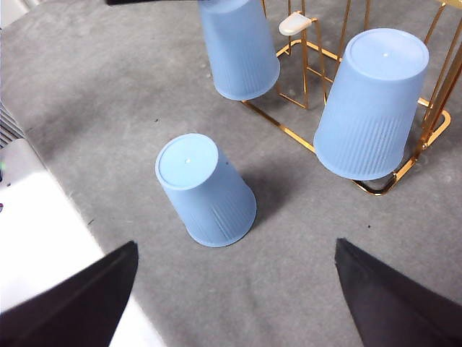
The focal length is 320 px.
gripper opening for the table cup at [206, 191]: 6.5 centimeters.
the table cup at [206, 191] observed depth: 26.3 centimeters.
